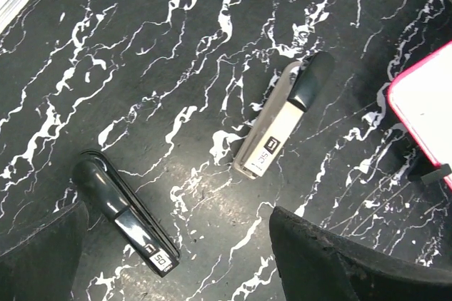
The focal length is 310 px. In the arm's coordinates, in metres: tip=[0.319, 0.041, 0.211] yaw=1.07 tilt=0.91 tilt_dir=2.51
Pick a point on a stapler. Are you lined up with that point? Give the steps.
Stapler: pixel (298, 85)
Where the gripper would land if it went straight down: (148, 194)
Gap right in the image ≈ 0.148 m
Gap up in the image ≈ 0.113 m
Image right, in the arm's axes = (cos(yaw), sin(yaw)) = (cos(1.07), sin(1.07)) = (0.480, 0.877)
Image up, in the arm's axes = (-sin(yaw), cos(yaw)) = (-0.877, 0.480)
Move = gap right · image right + gap up · image up = 0.148 · (0.480, 0.877) + 0.113 · (-0.877, 0.480) = (-0.028, 0.184) m
New position = tip + move = (0.319, 0.041) + (-0.028, 0.184) = (0.291, 0.225) m
Length of the move = √((-0.028)² + 0.184²) = 0.186 m
Lined up (within 0.02 m)? 0.186 ≥ 0.02, so no
